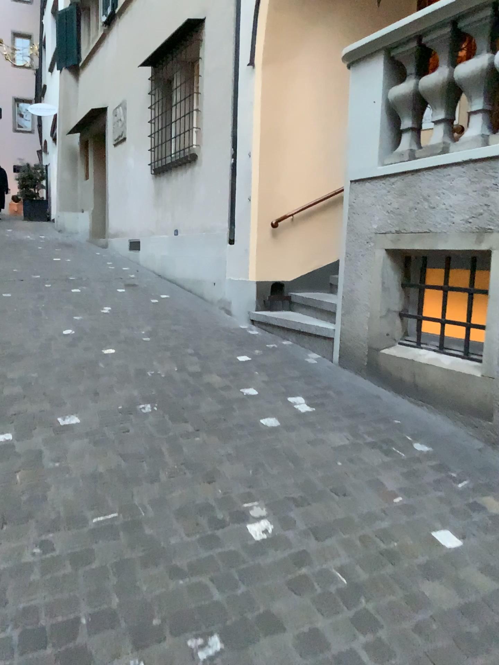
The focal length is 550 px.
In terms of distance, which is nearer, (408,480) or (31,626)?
(31,626)

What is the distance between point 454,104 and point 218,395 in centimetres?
225

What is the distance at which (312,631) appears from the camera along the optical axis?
5.45 ft

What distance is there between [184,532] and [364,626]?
2.41 ft

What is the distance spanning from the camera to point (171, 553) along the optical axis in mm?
1974

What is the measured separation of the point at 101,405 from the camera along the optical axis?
3209 millimetres

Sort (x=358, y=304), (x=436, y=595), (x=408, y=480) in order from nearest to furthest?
(x=436, y=595) < (x=408, y=480) < (x=358, y=304)

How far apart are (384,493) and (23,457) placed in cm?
167

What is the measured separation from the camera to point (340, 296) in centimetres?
417

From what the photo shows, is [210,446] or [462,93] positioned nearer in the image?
[210,446]

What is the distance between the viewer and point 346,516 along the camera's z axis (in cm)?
227

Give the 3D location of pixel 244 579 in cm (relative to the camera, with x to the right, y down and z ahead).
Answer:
(-1, 86, 186)

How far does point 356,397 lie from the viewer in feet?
11.7

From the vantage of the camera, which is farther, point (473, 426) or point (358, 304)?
point (358, 304)

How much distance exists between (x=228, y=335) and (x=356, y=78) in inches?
88.2

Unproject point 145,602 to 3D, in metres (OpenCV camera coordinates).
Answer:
(-0.32, 0.88, 1.73)

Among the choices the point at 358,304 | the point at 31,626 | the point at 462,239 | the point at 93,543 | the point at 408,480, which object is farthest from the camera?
the point at 358,304

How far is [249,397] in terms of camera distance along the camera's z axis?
348cm

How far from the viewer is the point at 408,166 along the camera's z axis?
3529mm

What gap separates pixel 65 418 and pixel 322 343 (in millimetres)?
2328

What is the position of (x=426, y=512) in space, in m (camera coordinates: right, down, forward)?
(0.76, 0.79, 2.34)

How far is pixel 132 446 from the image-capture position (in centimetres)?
275

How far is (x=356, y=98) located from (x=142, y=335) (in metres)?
2.47
